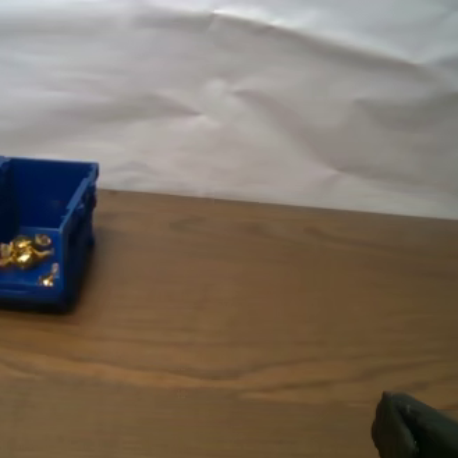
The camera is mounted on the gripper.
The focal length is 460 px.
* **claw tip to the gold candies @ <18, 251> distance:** 38cm
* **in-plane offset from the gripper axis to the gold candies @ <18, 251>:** 15cm left, 13cm down
